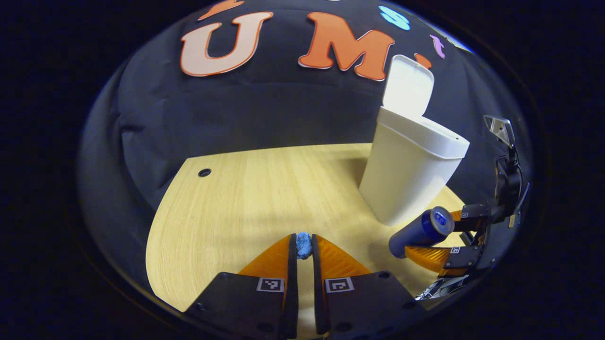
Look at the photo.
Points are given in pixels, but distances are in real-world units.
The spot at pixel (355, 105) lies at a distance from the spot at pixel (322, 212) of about 0.44 m.
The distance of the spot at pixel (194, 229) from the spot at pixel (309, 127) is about 0.52 m.
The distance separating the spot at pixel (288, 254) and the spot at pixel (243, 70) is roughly 0.51 m.
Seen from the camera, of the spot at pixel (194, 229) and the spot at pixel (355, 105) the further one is the spot at pixel (355, 105).
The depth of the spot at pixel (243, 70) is 0.33 m.
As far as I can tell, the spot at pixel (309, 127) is 0.53 m from the camera.
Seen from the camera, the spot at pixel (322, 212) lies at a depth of 0.35 m.
